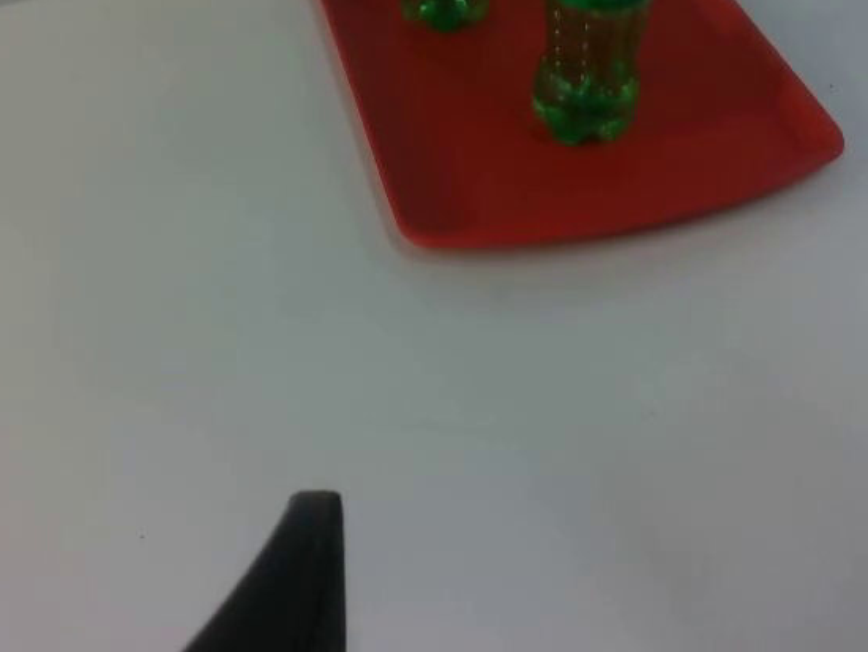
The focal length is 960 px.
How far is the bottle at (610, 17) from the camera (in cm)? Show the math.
Physical size ≈ 5.3 cm
Edges: (546, 13), (646, 20)
Apparent size = √((646 − 546)² + (20 − 13)²) = 100 px
Distance = focal length × physical size ÷ apparent size = 960 × 5.3 ÷ 100 = 50.9 cm
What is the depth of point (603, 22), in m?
0.507
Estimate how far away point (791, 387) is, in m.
0.460
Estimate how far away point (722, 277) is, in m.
0.505
